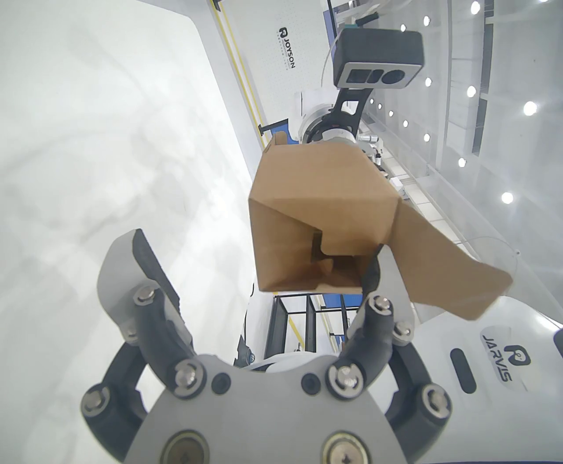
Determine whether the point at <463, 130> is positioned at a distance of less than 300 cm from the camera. no
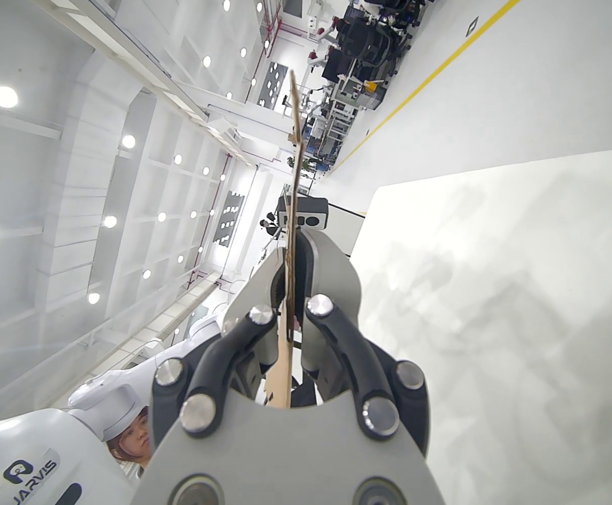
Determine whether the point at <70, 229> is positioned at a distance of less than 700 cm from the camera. yes
